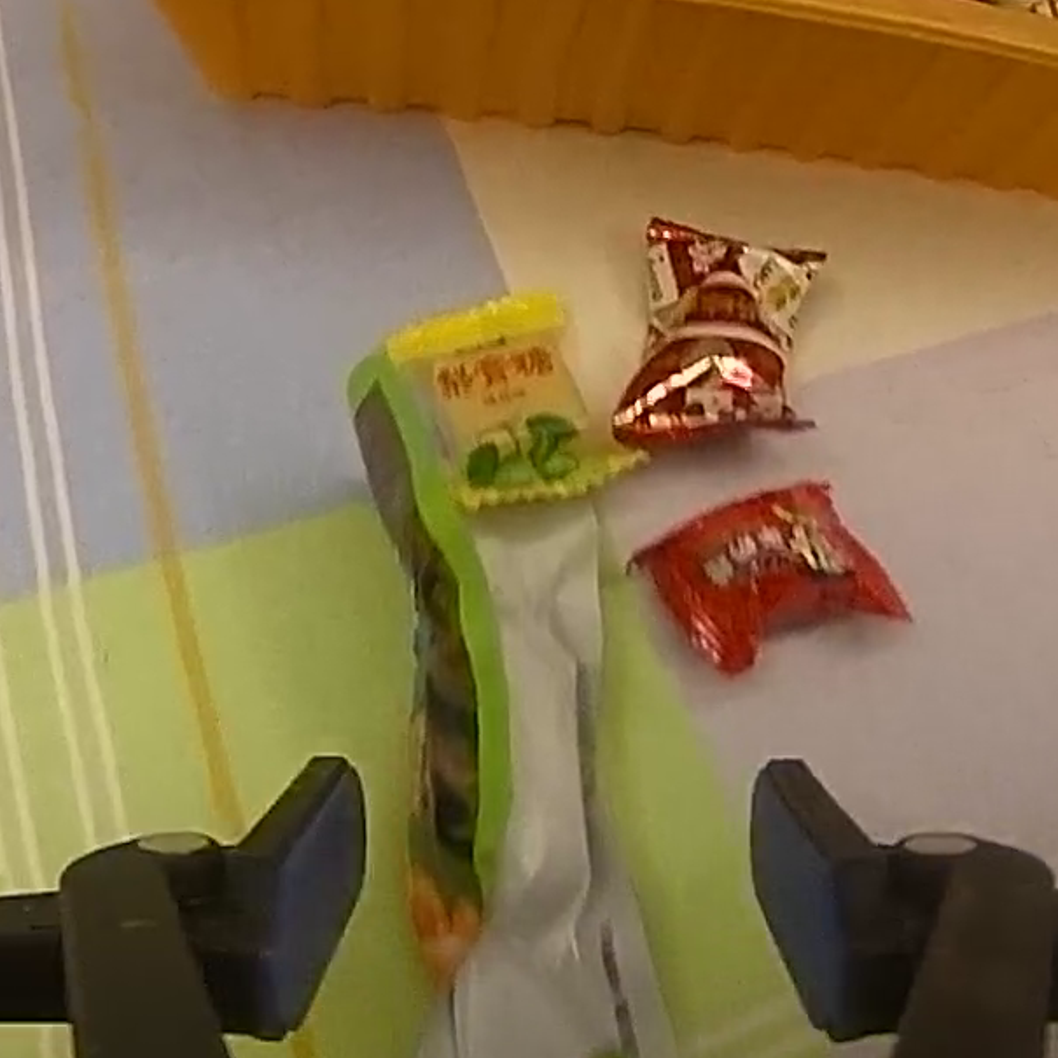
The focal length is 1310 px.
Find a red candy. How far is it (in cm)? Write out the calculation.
Position in the image: (768, 558)
Opposite edges: (740, 499), (782, 625)
Apparent size = √((782 − 740)² + (625 − 499)²) = 133 px
Actual size ≈ 2.1 cm
Depth = focal length × actual size / apparent size = 1310 × 2.1 / 133 = 20.7 cm
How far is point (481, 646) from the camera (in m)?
0.171
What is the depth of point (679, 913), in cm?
18.9
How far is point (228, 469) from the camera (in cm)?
21.6
